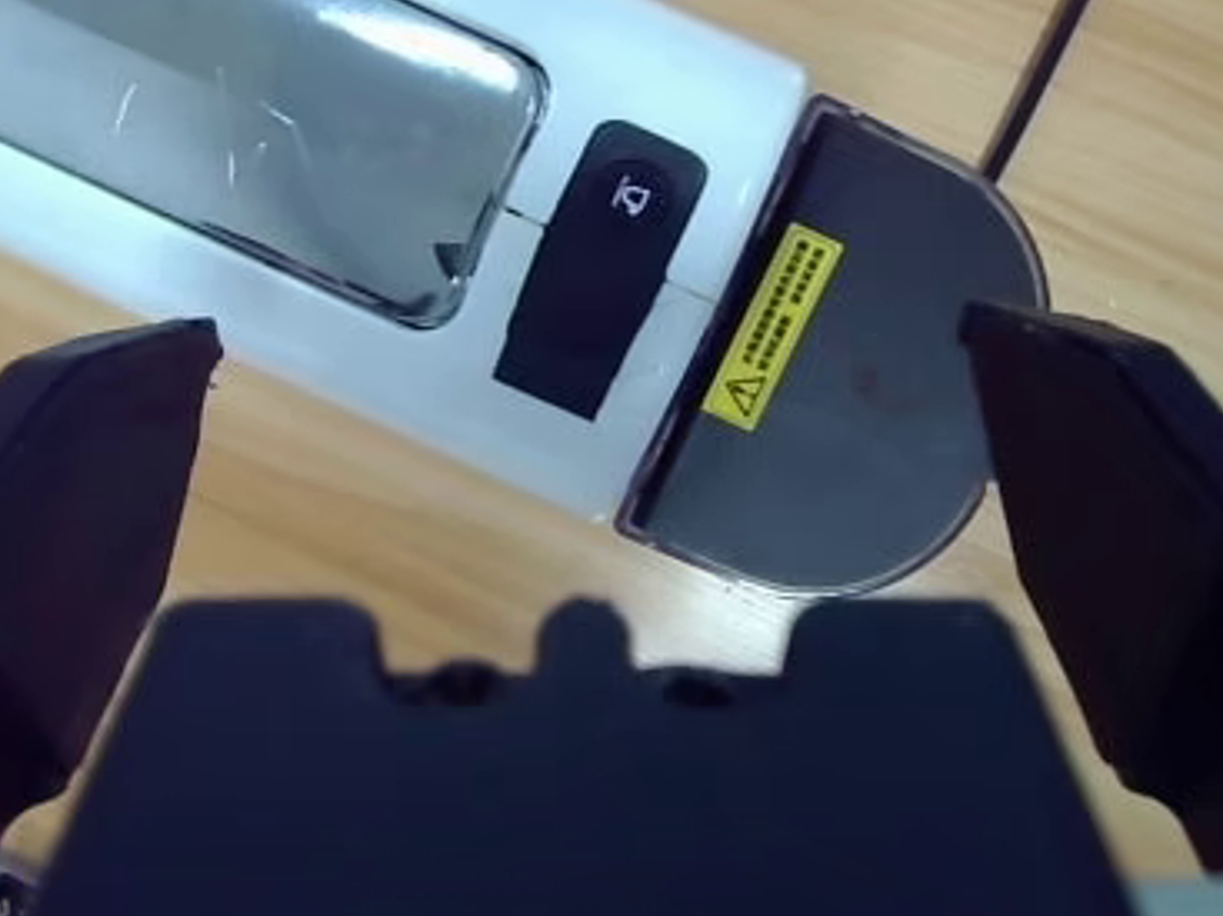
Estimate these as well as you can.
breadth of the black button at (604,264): 2 centimeters
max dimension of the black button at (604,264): 5 centimeters
